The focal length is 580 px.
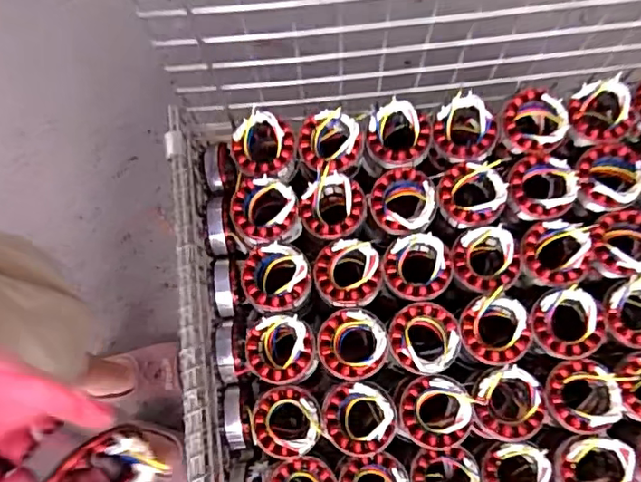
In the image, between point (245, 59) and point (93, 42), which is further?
point (93, 42)

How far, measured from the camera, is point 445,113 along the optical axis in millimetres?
760

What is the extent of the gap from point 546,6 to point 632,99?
245mm

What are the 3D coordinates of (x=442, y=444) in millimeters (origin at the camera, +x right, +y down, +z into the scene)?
(145, 243, 686)

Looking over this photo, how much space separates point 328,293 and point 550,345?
283mm

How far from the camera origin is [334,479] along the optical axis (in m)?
0.714

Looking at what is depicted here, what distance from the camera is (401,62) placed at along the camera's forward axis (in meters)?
0.669

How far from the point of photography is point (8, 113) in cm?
126.3

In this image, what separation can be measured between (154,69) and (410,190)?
766mm

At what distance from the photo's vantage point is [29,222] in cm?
121.8

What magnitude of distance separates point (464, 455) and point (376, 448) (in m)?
0.119

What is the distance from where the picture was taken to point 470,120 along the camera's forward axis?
78.1cm

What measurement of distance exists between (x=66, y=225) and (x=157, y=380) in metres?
0.399

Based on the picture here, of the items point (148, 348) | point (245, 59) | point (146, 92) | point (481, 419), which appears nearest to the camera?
point (245, 59)

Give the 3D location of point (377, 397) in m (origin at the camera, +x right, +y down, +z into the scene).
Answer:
(0.067, 0.185, 0.683)

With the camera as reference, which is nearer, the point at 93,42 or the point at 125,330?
the point at 125,330

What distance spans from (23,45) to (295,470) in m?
1.116

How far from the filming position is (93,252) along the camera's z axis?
1.201 meters

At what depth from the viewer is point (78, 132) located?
1261 mm

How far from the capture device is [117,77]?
1273 millimetres

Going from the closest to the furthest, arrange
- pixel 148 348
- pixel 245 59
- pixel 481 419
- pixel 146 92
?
pixel 245 59, pixel 481 419, pixel 148 348, pixel 146 92

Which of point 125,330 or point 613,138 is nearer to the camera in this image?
point 613,138

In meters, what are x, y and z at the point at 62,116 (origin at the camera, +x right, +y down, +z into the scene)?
(-0.567, -0.274, 1.265)
